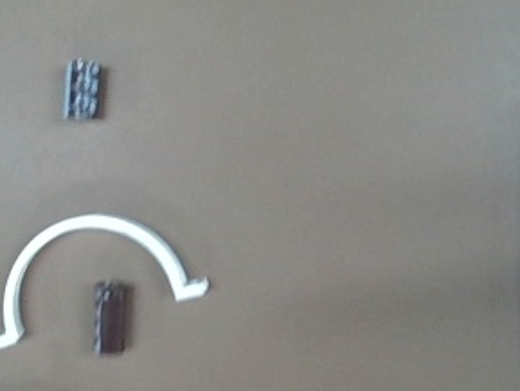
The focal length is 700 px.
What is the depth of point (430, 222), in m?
0.618
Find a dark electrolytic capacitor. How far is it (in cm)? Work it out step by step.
Position in the image: (108, 319)
Edge pixels: (113, 281), (113, 354)
Span in the image = 354 - 281 = 73 px
True span: about 6.3 cm
Depth = focal length * true span / span in the image = 700 * 6.3 / 73 = 60.4 cm
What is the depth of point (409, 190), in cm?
61.5
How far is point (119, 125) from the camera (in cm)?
61.5
